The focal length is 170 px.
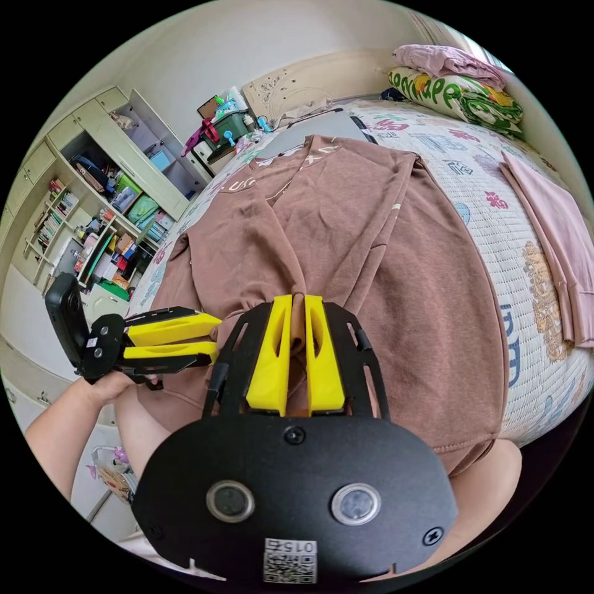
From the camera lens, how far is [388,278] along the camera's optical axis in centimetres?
18.0

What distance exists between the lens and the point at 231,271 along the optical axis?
30.2 cm

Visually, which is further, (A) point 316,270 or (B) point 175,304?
(B) point 175,304

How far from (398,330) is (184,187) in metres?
4.186

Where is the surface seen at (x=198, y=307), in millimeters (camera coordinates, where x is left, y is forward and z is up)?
(183, 311, -11)

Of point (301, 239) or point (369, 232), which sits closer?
point (369, 232)

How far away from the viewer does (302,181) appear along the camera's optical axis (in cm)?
34.7

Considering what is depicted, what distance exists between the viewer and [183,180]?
2.579m

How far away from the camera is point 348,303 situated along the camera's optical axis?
0.182 meters

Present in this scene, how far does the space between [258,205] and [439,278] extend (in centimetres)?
36.0

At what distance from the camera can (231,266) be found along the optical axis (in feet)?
1.007

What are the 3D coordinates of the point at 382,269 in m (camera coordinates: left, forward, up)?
(-0.105, 0.187, 0.038)

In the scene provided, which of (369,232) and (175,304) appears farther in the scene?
(175,304)

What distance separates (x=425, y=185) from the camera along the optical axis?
0.746 ft

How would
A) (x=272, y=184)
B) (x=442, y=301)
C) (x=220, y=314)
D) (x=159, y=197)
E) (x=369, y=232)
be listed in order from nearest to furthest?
(x=442, y=301)
(x=369, y=232)
(x=220, y=314)
(x=272, y=184)
(x=159, y=197)

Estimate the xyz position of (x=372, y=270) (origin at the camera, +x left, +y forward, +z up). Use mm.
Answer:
(-89, 181, 36)

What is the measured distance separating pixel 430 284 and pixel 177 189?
3.749 metres

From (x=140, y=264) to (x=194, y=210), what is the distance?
243.7 centimetres

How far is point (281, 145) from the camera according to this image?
0.678m

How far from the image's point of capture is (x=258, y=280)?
0.255 meters

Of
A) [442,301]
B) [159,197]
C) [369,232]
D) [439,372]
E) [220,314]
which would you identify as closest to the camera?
[439,372]

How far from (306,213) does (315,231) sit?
0.051 m

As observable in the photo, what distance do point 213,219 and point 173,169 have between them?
3.544 meters
